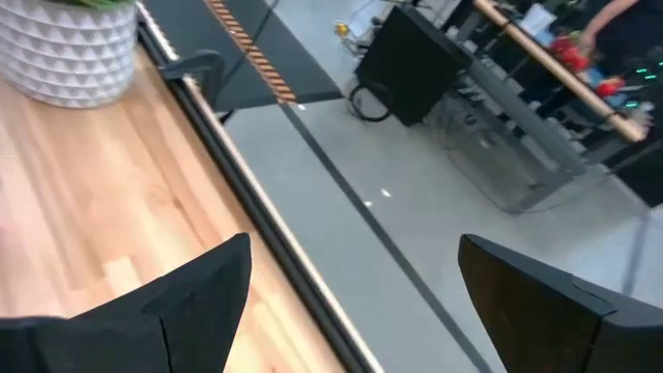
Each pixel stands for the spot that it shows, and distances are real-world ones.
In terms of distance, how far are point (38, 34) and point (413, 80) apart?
2.072m

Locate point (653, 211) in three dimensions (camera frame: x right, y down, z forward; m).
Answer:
(3.254, 0.243, 3.354)

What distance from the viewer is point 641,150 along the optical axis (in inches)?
122.04

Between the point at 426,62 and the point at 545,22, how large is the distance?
0.719 meters

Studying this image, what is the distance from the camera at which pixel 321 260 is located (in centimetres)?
141.6

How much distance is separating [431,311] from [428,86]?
1351 millimetres

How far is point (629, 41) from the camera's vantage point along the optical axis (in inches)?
77.00

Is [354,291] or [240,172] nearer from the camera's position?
[240,172]

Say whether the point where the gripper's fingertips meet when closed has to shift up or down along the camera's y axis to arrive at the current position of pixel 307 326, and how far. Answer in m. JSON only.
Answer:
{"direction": "down", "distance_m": 0.133}

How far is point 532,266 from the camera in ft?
0.262

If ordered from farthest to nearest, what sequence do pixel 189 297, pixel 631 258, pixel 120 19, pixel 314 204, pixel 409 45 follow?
1. pixel 631 258
2. pixel 409 45
3. pixel 314 204
4. pixel 120 19
5. pixel 189 297

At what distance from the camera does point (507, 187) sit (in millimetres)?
2471

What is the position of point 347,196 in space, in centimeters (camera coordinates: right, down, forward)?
(9.2, 4.4, 169.9)

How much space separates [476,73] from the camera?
2.175m

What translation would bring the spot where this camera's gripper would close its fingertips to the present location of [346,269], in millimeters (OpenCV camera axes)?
(63, 334, 1335)

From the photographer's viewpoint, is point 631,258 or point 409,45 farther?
point 631,258

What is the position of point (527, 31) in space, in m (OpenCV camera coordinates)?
(1.180, -0.927, 1.982)

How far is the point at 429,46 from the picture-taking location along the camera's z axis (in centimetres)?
198.4

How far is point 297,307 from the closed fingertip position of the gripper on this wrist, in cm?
29.3

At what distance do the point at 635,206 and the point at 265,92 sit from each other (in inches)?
154.64

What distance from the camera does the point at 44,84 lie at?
36.1cm

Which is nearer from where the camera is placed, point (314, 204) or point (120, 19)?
point (120, 19)

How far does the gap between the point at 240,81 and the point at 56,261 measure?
1693mm

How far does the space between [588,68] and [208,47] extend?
2.247 metres

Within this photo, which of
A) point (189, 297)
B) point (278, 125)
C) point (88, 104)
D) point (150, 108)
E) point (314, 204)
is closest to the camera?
point (189, 297)

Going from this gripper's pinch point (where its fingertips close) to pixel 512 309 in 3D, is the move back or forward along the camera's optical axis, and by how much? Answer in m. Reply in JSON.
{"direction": "back", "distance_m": 0.027}

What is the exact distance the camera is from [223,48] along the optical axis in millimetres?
1950
